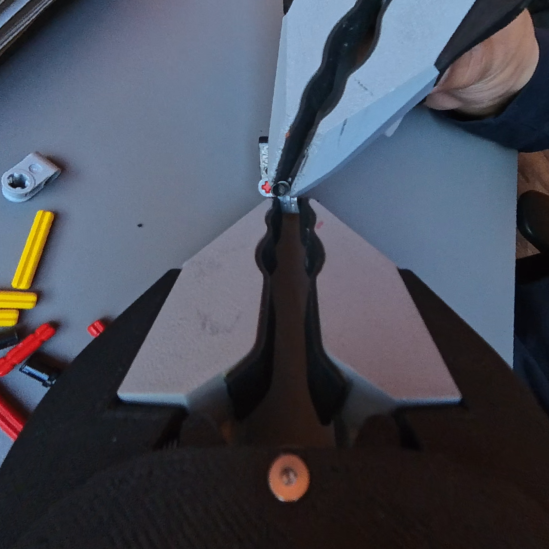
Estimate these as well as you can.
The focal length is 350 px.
Q1. Depth difference? the point at (171, 52) vs. the point at (72, 319). (in inches) Leave out the unit.
A1. 1.0

Q2. Depth difference? the point at (537, 142) vs. the point at (399, 145). (in inches) Leave out the unit.
A2. 2.5

Q3. Depth difference? the point at (229, 63) vs. the point at (6, 360). (in inches) Leave out the unit.
A3. 2.1

